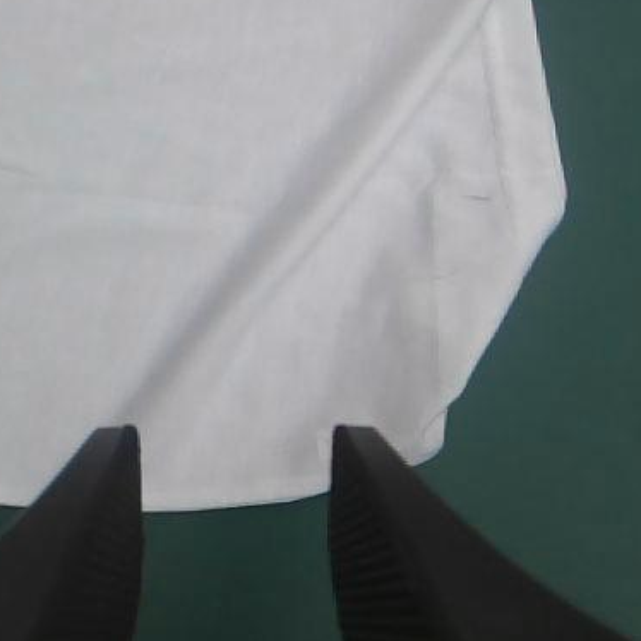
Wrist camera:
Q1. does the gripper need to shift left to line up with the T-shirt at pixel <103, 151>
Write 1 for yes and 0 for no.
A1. 1

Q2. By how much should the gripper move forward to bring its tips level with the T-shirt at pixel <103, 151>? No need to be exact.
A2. Still 26 centimetres.

